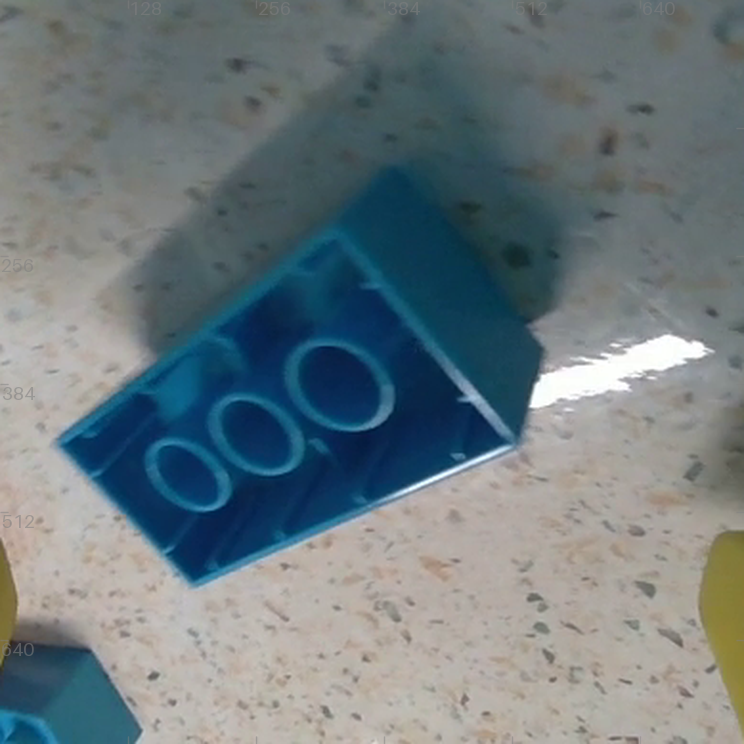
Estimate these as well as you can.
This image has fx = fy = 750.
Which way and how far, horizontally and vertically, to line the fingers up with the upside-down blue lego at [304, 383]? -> left: 0.6 centimetres; up: 2.2 centimetres
